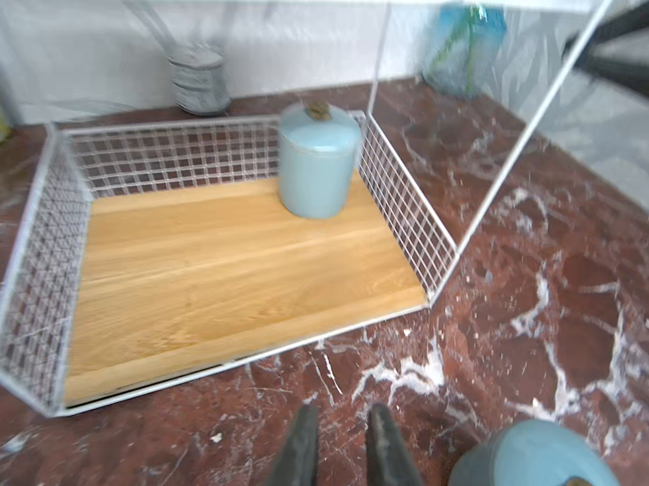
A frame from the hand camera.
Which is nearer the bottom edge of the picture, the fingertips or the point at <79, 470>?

the point at <79, 470>

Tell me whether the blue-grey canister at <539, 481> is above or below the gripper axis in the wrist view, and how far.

down by 96 millimeters

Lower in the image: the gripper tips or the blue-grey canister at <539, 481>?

the blue-grey canister at <539, 481>

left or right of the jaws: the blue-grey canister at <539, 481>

right

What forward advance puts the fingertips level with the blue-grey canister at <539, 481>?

approximately 36 millimeters

